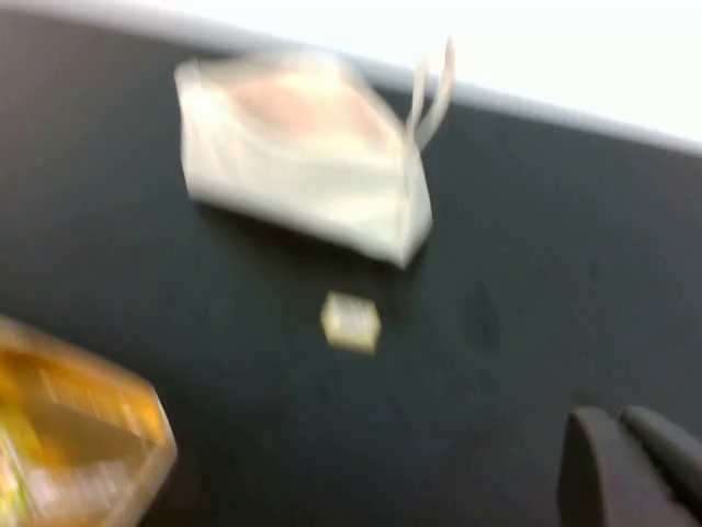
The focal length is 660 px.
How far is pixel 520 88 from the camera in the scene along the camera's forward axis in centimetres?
58.5

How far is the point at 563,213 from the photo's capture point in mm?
483

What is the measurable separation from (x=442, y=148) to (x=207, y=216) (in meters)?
0.191

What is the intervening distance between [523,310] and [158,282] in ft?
0.793

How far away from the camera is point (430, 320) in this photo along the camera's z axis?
427 millimetres

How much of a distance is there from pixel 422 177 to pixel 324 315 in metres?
0.138

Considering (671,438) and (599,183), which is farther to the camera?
(599,183)

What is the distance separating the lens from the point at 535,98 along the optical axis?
0.579 meters

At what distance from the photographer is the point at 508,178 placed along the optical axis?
50.5 centimetres

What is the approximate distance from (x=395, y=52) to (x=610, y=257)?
0.903ft

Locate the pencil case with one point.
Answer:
(302, 153)

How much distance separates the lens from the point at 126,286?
43.9 centimetres

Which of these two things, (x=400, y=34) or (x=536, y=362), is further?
(x=400, y=34)

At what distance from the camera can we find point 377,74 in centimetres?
59.4

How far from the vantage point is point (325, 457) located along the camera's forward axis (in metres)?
0.378

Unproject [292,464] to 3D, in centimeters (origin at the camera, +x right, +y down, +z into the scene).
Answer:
(-2.8, 11.0, 37.5)

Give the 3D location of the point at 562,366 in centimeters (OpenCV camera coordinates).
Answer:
(13.5, 5.8, 40.6)

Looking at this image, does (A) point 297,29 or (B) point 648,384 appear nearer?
(B) point 648,384
